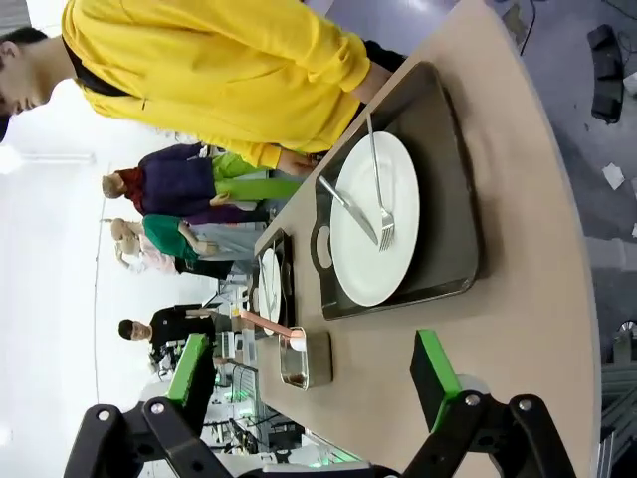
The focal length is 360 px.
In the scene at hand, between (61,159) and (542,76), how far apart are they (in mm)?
5245

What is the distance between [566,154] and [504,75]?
3.249 ft

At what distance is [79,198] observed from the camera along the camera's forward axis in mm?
3932

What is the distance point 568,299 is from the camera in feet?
0.83

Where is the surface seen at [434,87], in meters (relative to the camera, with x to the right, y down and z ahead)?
(0.149, -0.204, 0.421)

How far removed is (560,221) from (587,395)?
5.99 inches

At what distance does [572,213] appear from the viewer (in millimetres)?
255

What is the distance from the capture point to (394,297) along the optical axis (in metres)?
0.49

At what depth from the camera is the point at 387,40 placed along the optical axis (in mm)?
1956

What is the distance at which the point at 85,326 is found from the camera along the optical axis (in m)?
3.57

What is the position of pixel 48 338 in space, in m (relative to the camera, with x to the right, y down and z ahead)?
(-3.205, 1.101, 3.328)

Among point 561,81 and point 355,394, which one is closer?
point 355,394

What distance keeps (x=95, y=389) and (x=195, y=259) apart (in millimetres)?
2443

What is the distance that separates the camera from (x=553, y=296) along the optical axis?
0.881 feet

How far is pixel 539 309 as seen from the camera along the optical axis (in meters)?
0.28

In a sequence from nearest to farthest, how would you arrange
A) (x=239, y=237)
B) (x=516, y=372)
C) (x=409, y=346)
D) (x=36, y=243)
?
(x=516, y=372), (x=409, y=346), (x=239, y=237), (x=36, y=243)

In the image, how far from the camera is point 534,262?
0.29 m

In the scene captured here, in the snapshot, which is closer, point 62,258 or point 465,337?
point 465,337

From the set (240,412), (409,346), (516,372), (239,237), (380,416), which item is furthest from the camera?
(239,237)

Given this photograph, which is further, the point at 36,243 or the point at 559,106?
the point at 36,243

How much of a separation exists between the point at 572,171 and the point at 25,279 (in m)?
5.10

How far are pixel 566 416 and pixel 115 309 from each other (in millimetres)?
4443

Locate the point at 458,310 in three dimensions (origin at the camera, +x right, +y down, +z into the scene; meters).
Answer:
(0.157, 0.074, 0.384)
